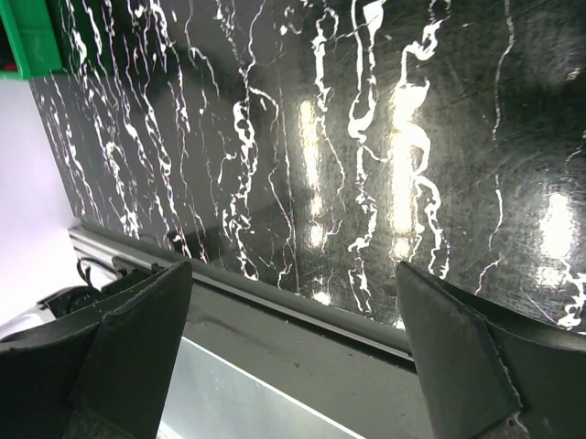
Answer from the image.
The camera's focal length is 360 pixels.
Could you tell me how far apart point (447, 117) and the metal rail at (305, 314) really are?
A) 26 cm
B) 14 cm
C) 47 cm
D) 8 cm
A
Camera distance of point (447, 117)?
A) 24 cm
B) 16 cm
A
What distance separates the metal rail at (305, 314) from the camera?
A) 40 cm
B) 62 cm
A
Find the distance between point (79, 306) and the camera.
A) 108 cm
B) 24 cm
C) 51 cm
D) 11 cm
C
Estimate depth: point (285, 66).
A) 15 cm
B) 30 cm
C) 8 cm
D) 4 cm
B
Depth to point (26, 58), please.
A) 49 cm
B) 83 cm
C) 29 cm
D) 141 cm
A
